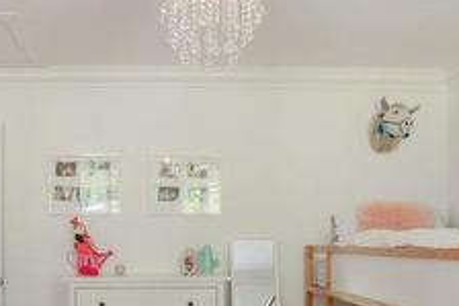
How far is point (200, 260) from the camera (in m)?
3.617
